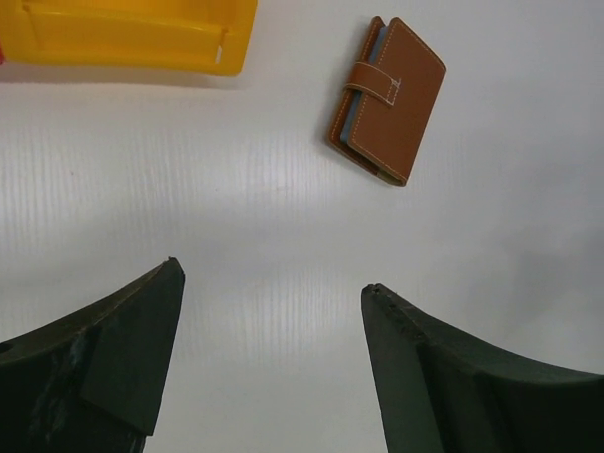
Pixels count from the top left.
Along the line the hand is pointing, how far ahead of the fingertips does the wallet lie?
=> 18.5 centimetres
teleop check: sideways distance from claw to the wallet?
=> 8.2 centimetres to the right
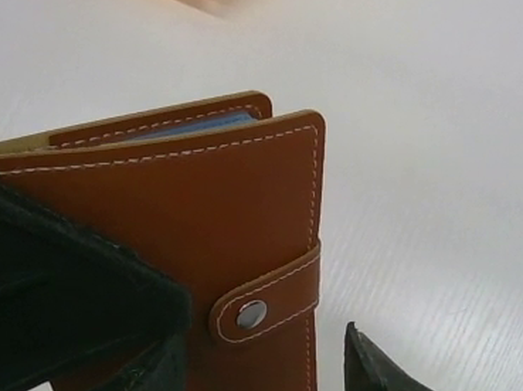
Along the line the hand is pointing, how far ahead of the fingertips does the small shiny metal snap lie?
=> 1.1 centimetres
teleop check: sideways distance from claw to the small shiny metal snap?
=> 0.3 centimetres to the left
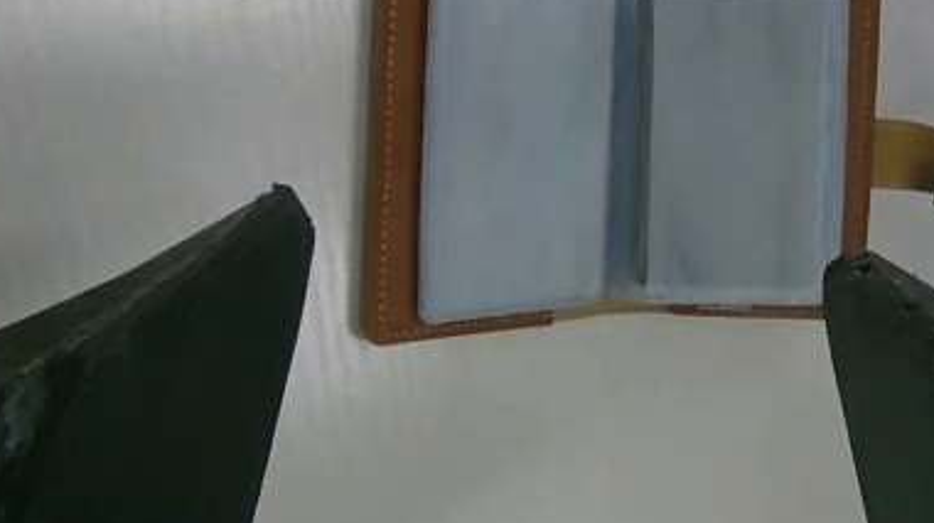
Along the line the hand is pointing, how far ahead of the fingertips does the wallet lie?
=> 9.5 centimetres
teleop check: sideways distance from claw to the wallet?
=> 0.8 centimetres to the right
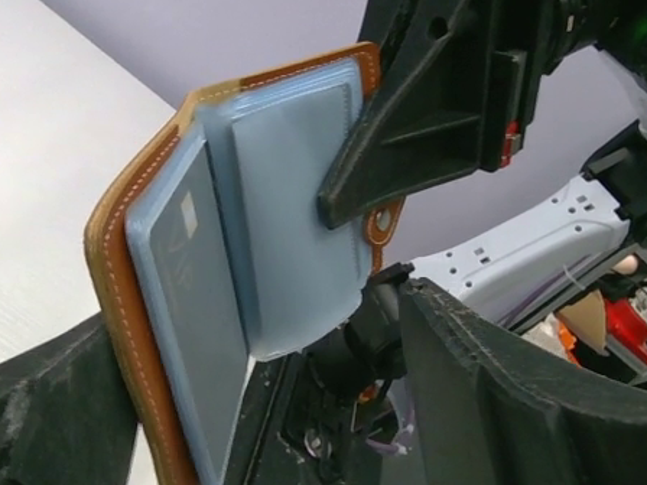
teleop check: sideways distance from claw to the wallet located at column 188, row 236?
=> 2.0 centimetres to the left
